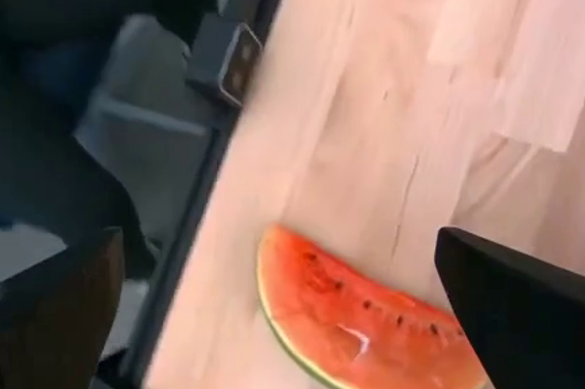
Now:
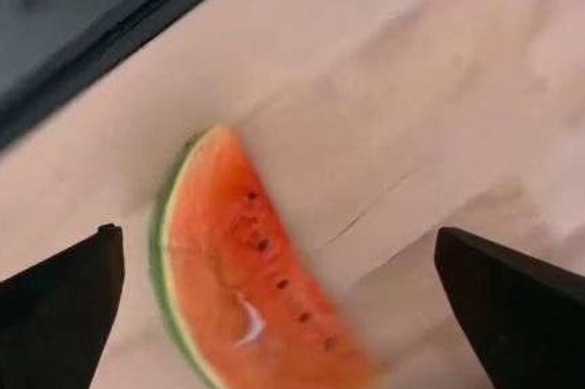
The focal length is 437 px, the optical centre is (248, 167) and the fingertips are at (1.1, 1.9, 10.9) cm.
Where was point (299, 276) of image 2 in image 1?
[380, 292]
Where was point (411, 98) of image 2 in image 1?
[377, 135]
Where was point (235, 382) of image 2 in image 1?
[369, 386]
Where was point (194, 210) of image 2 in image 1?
[277, 286]
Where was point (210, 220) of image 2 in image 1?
[291, 286]
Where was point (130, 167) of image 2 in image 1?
[235, 286]
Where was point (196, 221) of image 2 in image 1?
[281, 292]
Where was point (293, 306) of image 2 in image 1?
[385, 315]
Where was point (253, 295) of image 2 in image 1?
[349, 321]
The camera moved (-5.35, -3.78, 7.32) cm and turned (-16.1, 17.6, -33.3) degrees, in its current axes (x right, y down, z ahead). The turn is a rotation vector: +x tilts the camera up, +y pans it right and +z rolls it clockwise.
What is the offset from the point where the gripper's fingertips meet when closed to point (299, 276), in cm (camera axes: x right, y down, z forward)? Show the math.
In image 1: (380, 292)
Lens distortion: small
With the camera's turn undone = (380, 292) rotated by (16.1, -17.6, 33.3) degrees = (196, 181)
Disparity in x = 196 − 299 = -103 px
Pixels from centre = 196 − 248 = -52 px
Depth = (focal length × move right − pixels from centre × move ahead) ÷ disparity = (437 × (-5.35) − (-52) × 7.32) ÷ (-103) = (-2337.95 − (-380.64)) ÷ (-103) = -1957.31 ÷ (-103) = 19.0 cm
Right of the camera = (x − centre x) × depth ÷ focal length = (299 − 248) × 19.0 ÷ 437 = 2.2 cm
Down from the camera = (y − centre y) × depth ÷ focal length = (276 − 167) × 19.0 ÷ 437 = 4.7 cm
Offset = (right, down, depth) − fingertips = (2.2, 4.7, 19.0) − (1.1, 1.9, 10.9) = (1.1, 2.8, 8.1) cm
Between the fingers? no
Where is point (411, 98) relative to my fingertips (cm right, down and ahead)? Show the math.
In image 1: (377, 135)
Lens distortion: small
With the camera's turn undone = (377, 135) rotated by (16.1, -17.6, 33.3) degrees = (279, 56)
Disparity in x = 279 − 411 = -132 px
Pixels from centre = 279 − 248 = 31 px
Depth = (focal length × move right − pixels from centre × move ahead) ÷ disparity = (437 × (-5.35) − 31 × 7.32) ÷ (-132) = (-2337.95 − 226.92) ÷ (-132) = -2564.87 ÷ (-132) = 19.4 cm
Right of the camera = (x − centre x) × depth ÷ focal length = (411 − 248) × 19.4 ÷ 437 = 7.2 cm
Down from the camera = (y − centre y) × depth ÷ focal length = (98 − 167) × 19.4 ÷ 437 = -3.1 cm
Offset = (right, down, depth) − fingertips = (7.2, -3.1, 19.4) − (1.1, 1.9, 10.9) = (6.1, -5.0, 8.5) cm
Between the fingers? no
